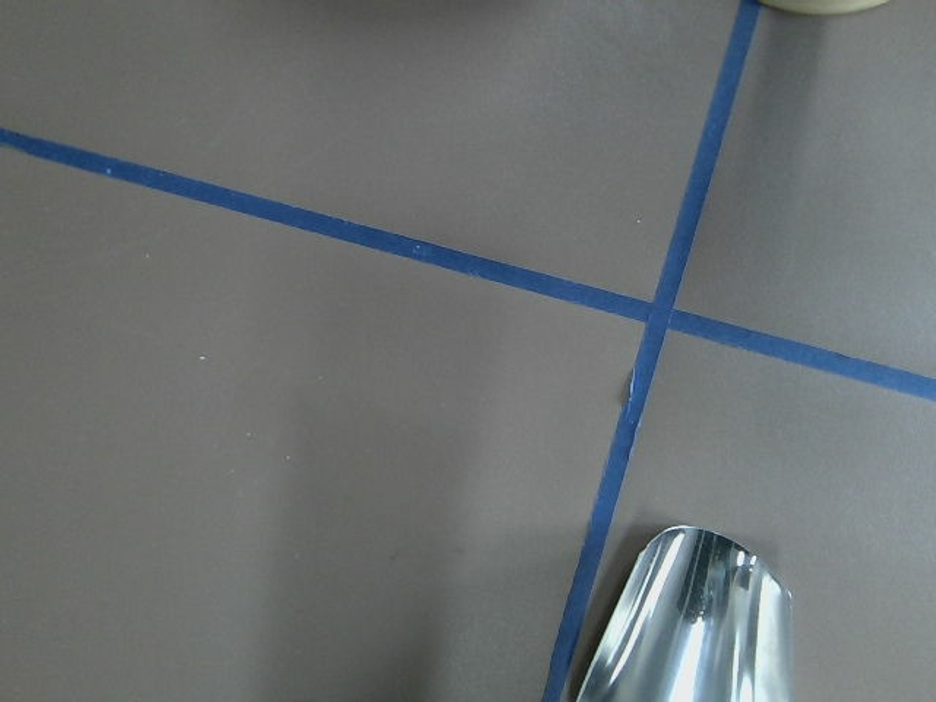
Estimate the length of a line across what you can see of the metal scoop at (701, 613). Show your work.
Real size ≈ 8.3 cm
Endpoints: (613, 613), (791, 613)
Apparent size = 791 - 613 = 178 px
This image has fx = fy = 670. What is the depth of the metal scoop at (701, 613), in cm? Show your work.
Distance = focal length · real size / apparent size = 670 · 8.3 / 178 = 31.2 cm
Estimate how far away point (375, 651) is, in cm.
33.8
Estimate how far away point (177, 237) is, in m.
0.342
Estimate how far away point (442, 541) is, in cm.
33.5
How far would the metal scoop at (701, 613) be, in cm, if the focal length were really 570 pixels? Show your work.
Distance = focal length · real size / apparent size = 570 · 8.3 / 178 = 26.6 cm
